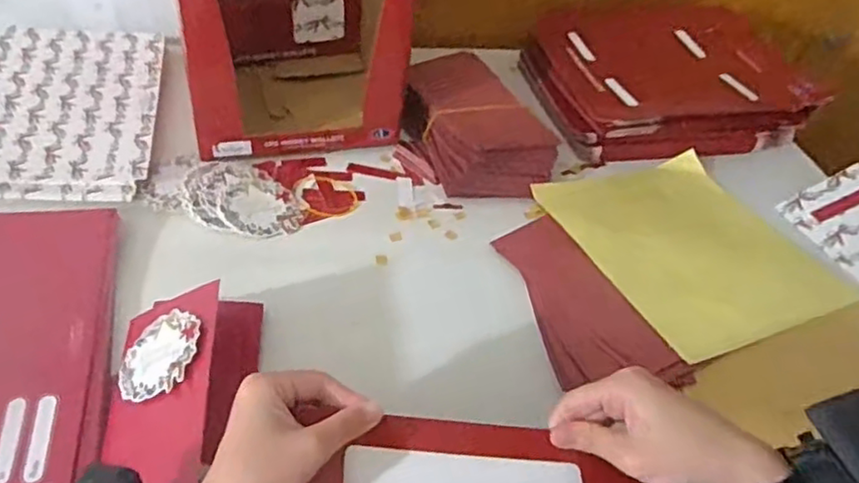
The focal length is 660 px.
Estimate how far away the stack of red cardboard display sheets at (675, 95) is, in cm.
73.3
